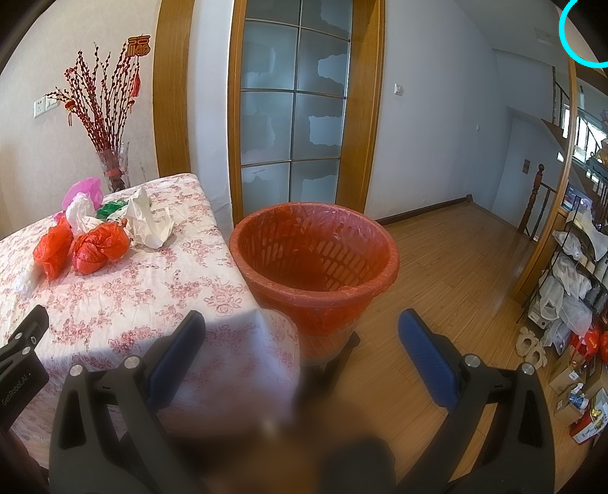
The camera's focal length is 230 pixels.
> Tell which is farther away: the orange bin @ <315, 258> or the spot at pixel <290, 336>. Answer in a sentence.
Looking at the orange bin @ <315, 258> and the spot at pixel <290, 336>, the one further back is the orange bin @ <315, 258>.
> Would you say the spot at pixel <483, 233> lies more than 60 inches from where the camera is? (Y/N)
Y
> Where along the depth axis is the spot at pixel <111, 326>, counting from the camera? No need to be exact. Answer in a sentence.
The distance between the lens and the spot at pixel <111, 326> is 7 inches.
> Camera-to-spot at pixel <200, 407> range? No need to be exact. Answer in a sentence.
The spot at pixel <200, 407> lies at roughly 12 inches from the camera.
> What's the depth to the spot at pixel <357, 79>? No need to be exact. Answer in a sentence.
The spot at pixel <357, 79> lies at roughly 54 inches from the camera.
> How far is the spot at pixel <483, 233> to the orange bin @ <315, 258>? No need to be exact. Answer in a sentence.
The orange bin @ <315, 258> lies at a distance from the spot at pixel <483, 233> of about 108 inches.
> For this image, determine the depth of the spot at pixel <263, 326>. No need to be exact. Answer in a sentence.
Relative to the camera, the spot at pixel <263, 326> sits at a depth of 10 inches.
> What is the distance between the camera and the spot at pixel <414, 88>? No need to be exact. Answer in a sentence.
The distance between the lens and the spot at pixel <414, 88> is 57 inches.
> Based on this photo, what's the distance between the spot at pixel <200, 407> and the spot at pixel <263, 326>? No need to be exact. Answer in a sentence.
A straight line from the spot at pixel <200, 407> to the spot at pixel <263, 326> would be 9 inches long.
